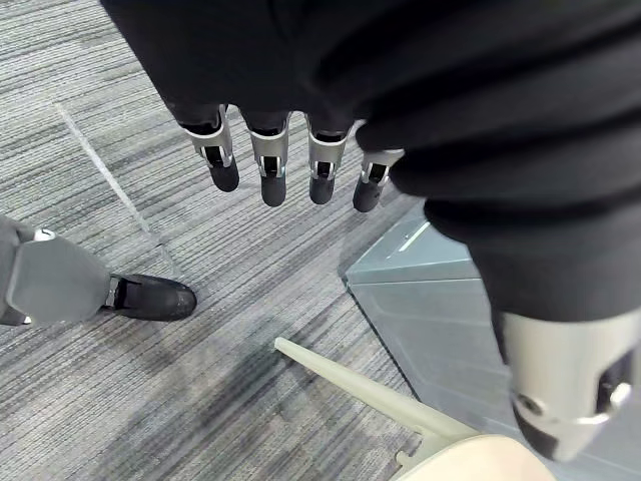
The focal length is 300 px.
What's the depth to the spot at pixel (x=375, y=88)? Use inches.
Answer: 2.5 inches.
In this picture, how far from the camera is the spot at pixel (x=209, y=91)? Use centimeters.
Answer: 8.0 centimeters.
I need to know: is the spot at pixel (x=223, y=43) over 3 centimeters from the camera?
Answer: Yes.
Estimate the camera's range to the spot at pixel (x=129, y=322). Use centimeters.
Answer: 49.9 centimeters.
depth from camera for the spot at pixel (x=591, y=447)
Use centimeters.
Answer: 47.7 centimeters.
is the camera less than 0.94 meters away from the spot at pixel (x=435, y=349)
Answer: Yes.
